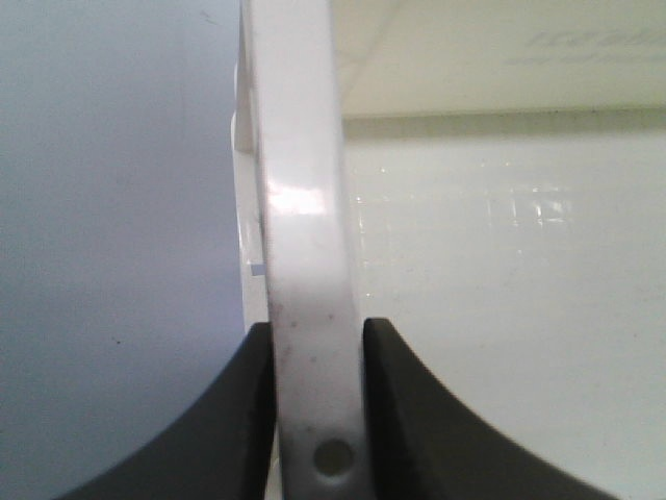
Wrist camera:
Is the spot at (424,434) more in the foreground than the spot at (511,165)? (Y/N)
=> Y
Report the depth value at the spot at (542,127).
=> 347 millimetres
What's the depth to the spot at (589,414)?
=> 317 millimetres
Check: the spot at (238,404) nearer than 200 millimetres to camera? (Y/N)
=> Y
